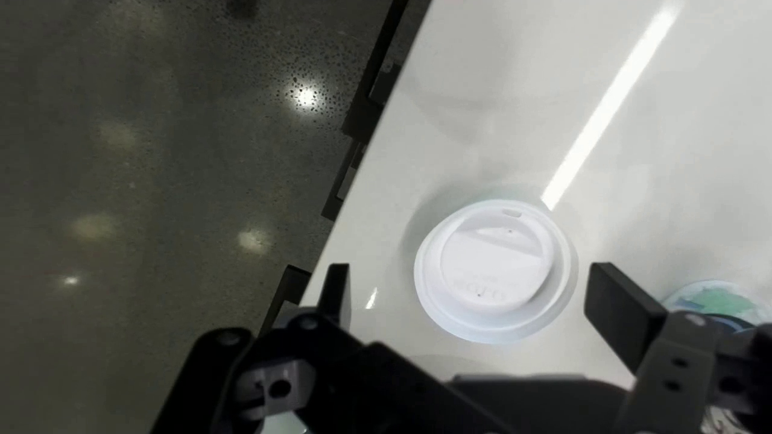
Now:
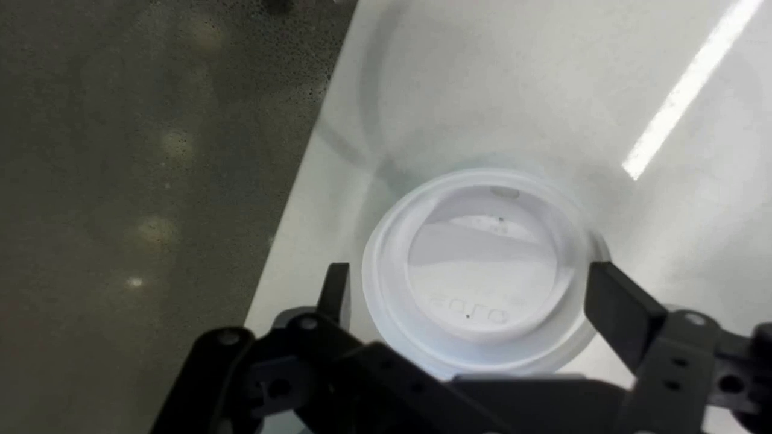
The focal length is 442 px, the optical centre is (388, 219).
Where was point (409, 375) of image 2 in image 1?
on the gripper
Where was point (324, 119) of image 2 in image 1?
[366, 164]
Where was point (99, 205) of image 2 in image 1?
[59, 207]
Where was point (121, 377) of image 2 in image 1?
[87, 378]
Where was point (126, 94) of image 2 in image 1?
[87, 95]
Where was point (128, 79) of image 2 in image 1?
[89, 79]
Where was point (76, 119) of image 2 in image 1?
[31, 120]
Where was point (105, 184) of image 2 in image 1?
[65, 185]
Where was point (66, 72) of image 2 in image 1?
[20, 71]
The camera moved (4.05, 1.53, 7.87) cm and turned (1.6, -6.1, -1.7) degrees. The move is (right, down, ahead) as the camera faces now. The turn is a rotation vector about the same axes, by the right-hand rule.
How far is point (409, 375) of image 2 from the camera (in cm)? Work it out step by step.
In image 1: it moves with the camera, so can't triangulate
Estimated depth ≈ 8.8 cm
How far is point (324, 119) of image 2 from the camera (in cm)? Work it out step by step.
In image 1: (366, 164)
Lens distortion: small
Without the rotation = (366, 164) rotated by (-1.6, 6.1, 1.7) degrees = (415, 177)
Shift in x = 415 - 324 = 91 px
Pixels from centre = 415 - 388 = 27 px
Depth = (focal length · move right - pixels from centre · move ahead) / shift = (442 · 4.05 - 27 · 7.87) / 91 = (1790.1 - 212.49) / 91 = 1577.61 / 91 = 17.3 cm
